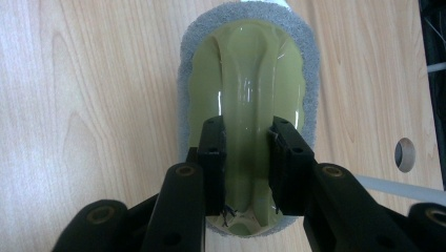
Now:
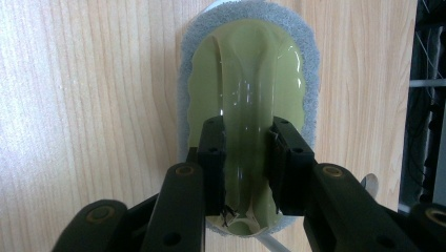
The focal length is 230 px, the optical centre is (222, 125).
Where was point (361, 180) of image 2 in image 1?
[395, 146]
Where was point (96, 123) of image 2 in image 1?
[167, 100]
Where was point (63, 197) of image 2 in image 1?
[149, 161]
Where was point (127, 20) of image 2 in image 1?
[182, 20]
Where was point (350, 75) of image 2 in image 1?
[365, 47]
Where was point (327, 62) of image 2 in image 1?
[342, 38]
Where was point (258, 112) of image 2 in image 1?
moved
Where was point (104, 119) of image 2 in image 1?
[173, 96]
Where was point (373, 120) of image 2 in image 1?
[396, 87]
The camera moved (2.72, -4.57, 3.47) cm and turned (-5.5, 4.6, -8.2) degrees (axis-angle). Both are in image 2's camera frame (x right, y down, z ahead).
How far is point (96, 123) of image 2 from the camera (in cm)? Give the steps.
In image 1: (167, 100)
Lens distortion: small
With the camera's turn undone = (167, 100) rotated by (5.5, -4.6, 8.2) degrees = (152, 67)
Disparity in x = 152 - 96 = 56 px
Pixels from centre = 152 - 222 = -70 px
Depth = (focal length * move right - pixels from centre * move ahead) / disparity = (230 * 2.72 - (-70) * 3.47) / 56 = (625.6 - (-242.9)) / 56 = 868.5 / 56 = 15.5 cm
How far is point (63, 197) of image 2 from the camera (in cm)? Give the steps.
In image 1: (149, 161)
Lens distortion: small
With the camera's turn undone = (149, 161) rotated by (5.5, -4.6, 8.2) degrees = (126, 127)
Disparity in y = 127 - 197 = -70 px
Pixels from centre = 127 - 125 = 2 px
Depth = (focal length * move down - pixels from centre * move ahead) / disparity = (230 * (-4.57) - 2 * 3.47) / (-70) = (-1051.1 - 6.94) / (-70) = -1058.04 / (-70) = 15.1 cm
